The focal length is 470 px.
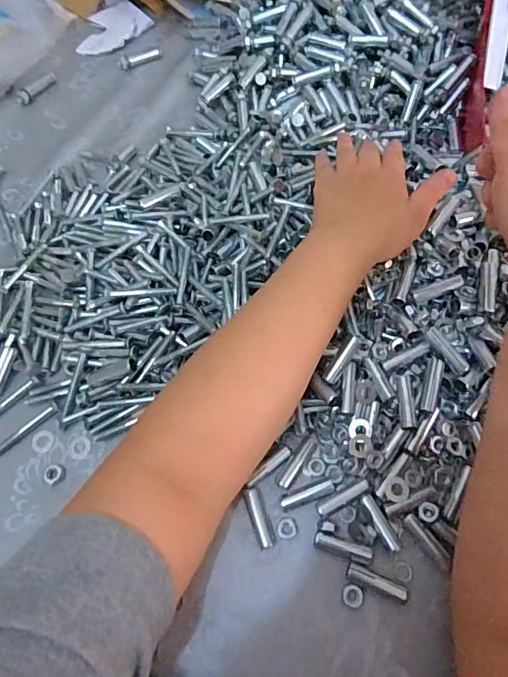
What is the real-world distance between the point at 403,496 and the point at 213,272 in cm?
22.3

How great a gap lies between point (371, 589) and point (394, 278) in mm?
221

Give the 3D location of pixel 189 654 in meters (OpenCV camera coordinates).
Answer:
(-0.039, 0.195, 0.300)

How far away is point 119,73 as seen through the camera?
55.9cm

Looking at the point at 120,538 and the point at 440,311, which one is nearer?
the point at 120,538

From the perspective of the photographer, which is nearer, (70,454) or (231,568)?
(231,568)

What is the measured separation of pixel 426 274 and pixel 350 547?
8.18 inches

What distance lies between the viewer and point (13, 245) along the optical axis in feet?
1.48

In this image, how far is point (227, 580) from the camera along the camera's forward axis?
0.32 m

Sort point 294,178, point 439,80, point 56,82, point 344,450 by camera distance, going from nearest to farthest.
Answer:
1. point 344,450
2. point 294,178
3. point 439,80
4. point 56,82

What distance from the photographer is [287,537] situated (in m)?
0.32

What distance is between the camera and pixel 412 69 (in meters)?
0.47

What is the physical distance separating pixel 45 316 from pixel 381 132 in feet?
1.21

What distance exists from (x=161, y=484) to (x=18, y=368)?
0.601ft

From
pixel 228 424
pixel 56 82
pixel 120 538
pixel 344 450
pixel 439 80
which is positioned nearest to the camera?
pixel 120 538

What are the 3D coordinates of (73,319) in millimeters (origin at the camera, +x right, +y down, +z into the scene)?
(-150, -16, 397)

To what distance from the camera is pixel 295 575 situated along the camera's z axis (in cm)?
31.5

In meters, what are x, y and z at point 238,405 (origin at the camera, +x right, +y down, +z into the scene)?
(-0.009, 0.042, 0.298)

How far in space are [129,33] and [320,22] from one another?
0.25m

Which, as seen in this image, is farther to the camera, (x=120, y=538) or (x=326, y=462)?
(x=326, y=462)

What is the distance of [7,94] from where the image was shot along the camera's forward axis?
54.0 cm

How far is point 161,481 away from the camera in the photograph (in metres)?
0.28

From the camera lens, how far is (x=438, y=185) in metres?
0.35
